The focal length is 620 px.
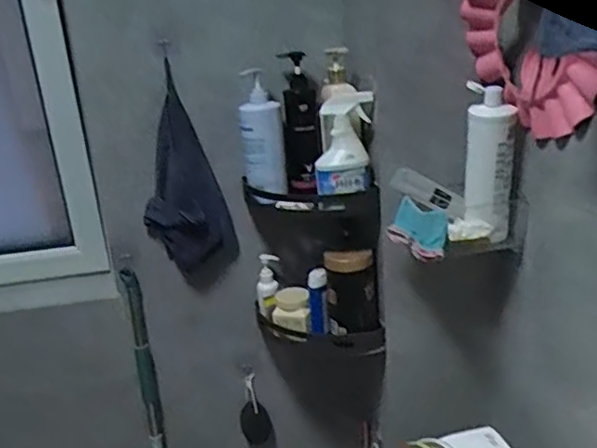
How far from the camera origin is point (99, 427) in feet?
4.40

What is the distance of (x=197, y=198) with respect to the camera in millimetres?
1262

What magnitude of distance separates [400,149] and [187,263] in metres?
0.50

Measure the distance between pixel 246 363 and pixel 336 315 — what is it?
276 mm

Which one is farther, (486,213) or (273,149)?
(273,149)

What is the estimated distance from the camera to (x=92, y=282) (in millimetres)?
1260

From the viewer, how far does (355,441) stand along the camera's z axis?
145.5cm

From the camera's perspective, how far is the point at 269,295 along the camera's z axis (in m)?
1.27

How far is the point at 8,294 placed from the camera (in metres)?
1.23

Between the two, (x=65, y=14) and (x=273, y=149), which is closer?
(x=273, y=149)

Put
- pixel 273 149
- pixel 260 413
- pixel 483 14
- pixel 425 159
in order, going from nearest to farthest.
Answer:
pixel 483 14 → pixel 425 159 → pixel 273 149 → pixel 260 413

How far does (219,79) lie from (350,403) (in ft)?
2.59

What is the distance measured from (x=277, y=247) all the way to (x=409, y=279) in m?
0.33

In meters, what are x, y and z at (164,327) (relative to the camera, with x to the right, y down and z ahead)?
(-0.284, 0.220, 1.314)

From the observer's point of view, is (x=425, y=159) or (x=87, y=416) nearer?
(x=425, y=159)

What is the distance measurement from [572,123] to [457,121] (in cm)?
23.7

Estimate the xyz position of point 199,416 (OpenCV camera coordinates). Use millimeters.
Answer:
(-214, 417, 1342)

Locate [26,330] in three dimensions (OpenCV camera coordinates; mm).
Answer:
(-530, 208, 1210)

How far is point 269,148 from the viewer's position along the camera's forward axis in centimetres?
120.2

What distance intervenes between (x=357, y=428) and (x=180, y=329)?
486mm

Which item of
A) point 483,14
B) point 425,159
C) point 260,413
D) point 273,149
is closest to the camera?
point 483,14

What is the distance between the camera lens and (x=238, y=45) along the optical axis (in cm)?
137.4

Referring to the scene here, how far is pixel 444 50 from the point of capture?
3.328 feet
